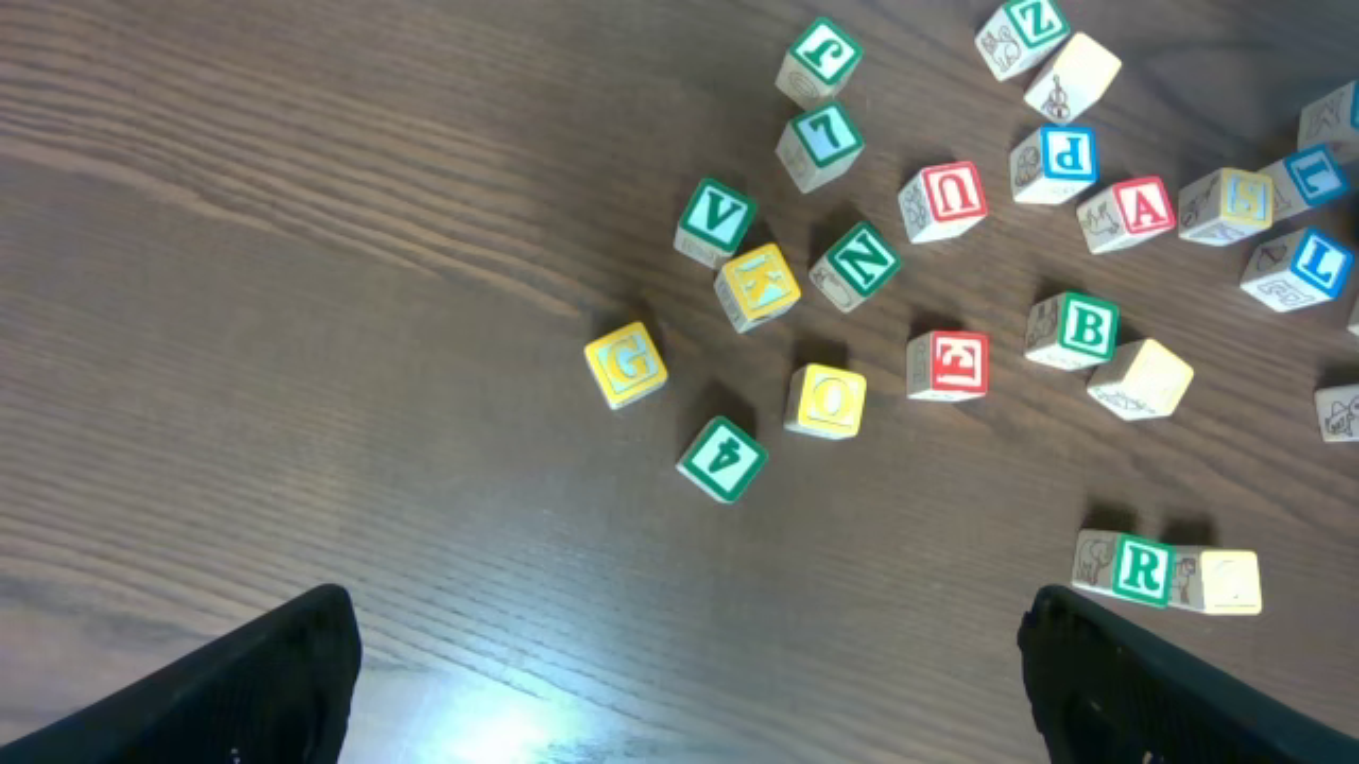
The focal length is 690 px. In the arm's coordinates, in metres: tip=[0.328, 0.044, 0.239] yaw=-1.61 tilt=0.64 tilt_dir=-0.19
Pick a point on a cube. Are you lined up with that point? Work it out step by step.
Cube: pixel (1300, 266)
Where the gripper would land if it went straight down: (621, 539)
Gap right in the picture ≈ 0.352 m
Gap up in the picture ≈ 0.145 m
Picture right, in the arm's axes = (cos(yaw), sin(yaw)) = (cos(-1.61), sin(-1.61)) = (-0.039, -0.999)
Picture up, in the arm's axes = (-sin(yaw), cos(yaw)) = (0.999, -0.039)
Move = gap right * picture right + gap up * picture up = 0.352 * (-0.039, -0.999) + 0.145 * (0.999, -0.039) = (0.131, -0.357) m
Target = tip + move = (0.328, 0.044) + (0.131, -0.357) = (0.459, -0.313) m
Length of the move = sqrt(0.131^2 + (-0.357)^2) = 0.380 m
Lined up (within 0.02 m)? 0.380 >= 0.02, so no
